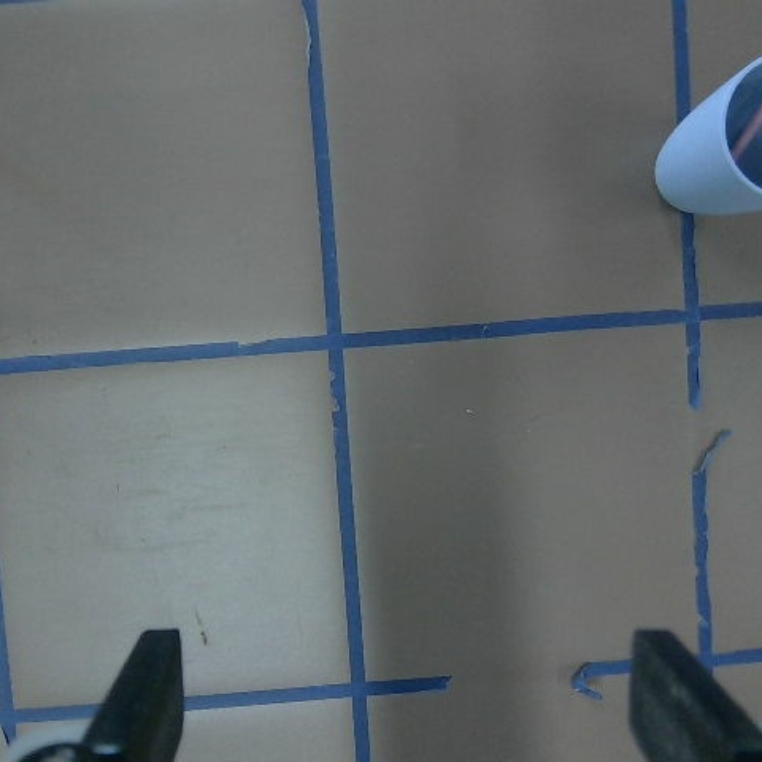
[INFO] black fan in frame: No
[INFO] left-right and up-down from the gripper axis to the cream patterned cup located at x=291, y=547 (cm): Not found
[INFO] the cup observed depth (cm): 46
